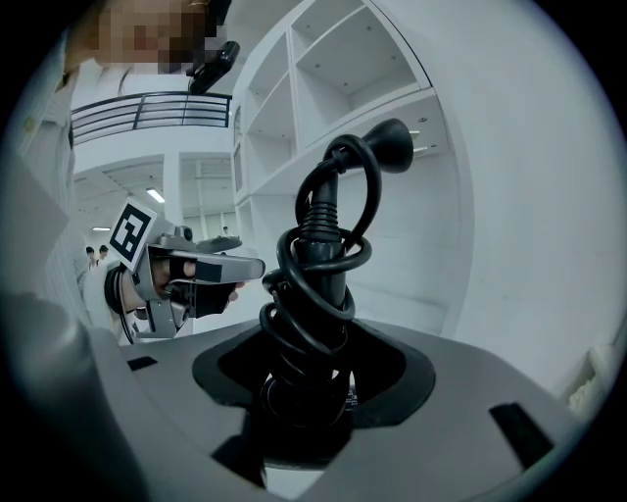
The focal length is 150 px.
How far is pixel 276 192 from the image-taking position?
2.139ft

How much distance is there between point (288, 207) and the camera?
2.427 feet

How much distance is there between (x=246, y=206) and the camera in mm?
757

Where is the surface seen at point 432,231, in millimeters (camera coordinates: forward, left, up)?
(336, -318, 45)

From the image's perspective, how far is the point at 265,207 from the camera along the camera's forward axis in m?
0.662

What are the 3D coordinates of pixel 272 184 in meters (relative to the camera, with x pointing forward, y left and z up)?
(0.512, 0.153, 0.236)

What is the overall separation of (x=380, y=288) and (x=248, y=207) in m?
0.760

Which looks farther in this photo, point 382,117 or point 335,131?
point 335,131

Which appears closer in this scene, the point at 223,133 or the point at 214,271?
the point at 214,271

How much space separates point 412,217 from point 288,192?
545 mm

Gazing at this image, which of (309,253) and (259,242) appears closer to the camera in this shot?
(309,253)

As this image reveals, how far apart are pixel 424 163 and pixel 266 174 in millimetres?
637

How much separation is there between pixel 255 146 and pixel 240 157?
8.9cm

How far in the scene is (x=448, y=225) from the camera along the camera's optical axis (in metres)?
0.302

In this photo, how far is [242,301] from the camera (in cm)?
65.2

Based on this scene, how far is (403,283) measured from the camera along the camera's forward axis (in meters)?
0.421

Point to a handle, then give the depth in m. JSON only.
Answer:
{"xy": [316, 285], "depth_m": 0.089}

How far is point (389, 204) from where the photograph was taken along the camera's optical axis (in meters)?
0.417
